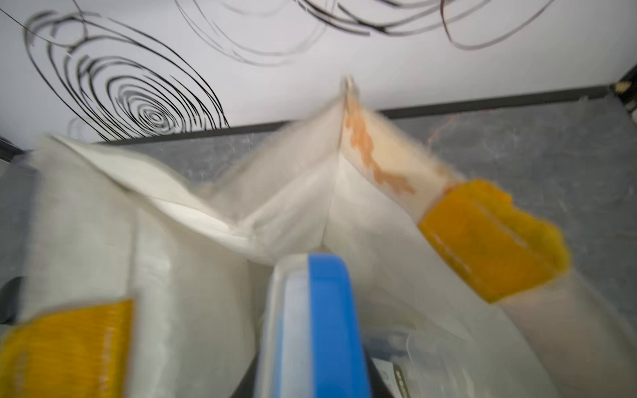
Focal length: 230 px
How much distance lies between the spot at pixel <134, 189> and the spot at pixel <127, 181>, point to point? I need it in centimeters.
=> 0.6 cm
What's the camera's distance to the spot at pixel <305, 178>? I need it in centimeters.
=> 12.0 cm
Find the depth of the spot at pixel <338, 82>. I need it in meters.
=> 0.349 m
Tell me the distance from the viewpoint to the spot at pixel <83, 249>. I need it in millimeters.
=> 88 mm
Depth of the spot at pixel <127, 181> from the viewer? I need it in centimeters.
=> 9.4 cm
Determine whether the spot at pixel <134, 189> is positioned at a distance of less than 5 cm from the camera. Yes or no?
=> no
